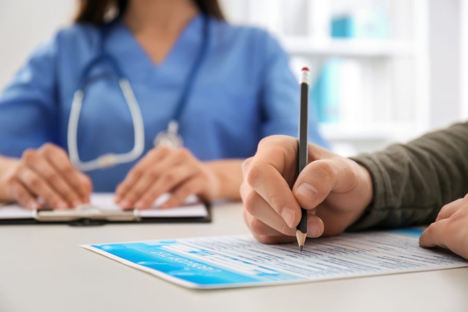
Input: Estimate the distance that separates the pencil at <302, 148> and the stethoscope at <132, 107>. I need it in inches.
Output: 22.1 in
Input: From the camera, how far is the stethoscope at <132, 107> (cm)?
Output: 122.7 cm
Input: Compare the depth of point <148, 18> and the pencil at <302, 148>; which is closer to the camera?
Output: the pencil at <302, 148>
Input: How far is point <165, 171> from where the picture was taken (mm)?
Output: 971 mm
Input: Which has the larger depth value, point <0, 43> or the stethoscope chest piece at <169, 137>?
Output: point <0, 43>
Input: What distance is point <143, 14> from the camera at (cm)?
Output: 134.1 cm
